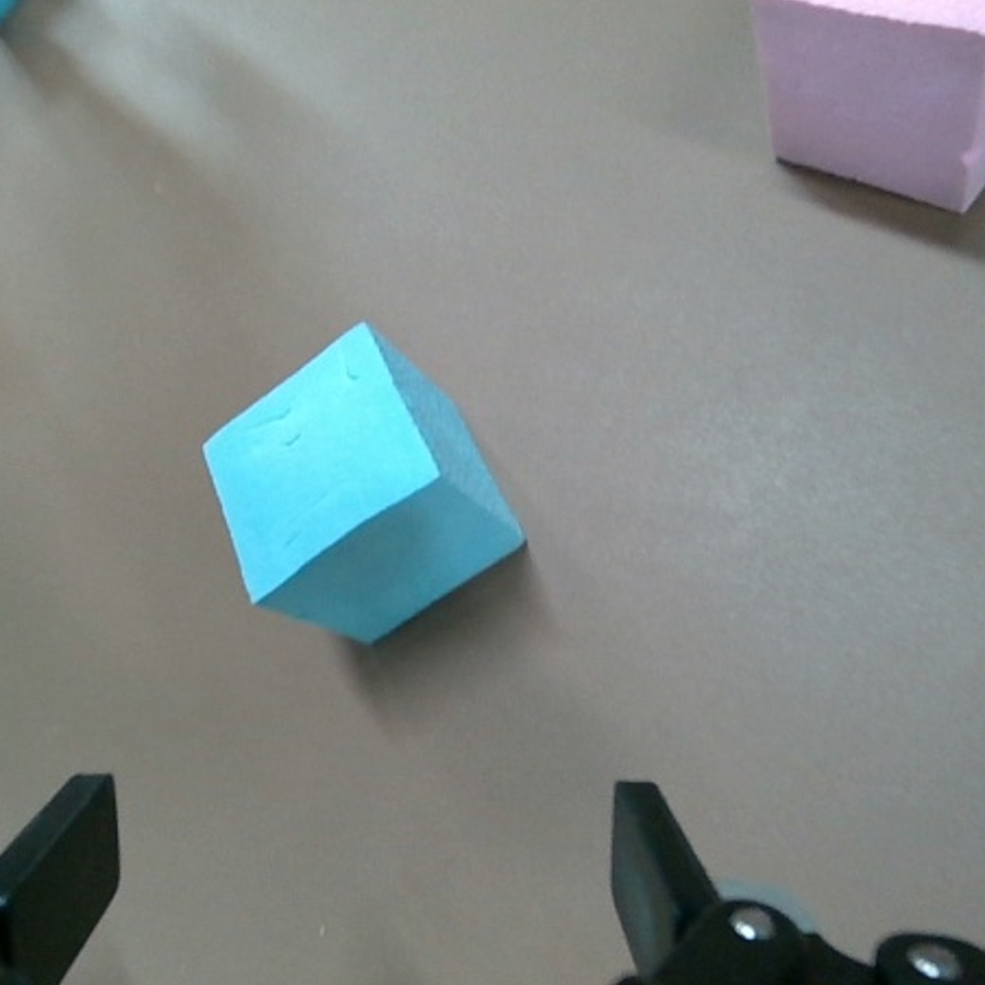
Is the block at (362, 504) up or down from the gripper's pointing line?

up

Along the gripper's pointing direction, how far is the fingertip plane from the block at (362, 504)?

2.5 in

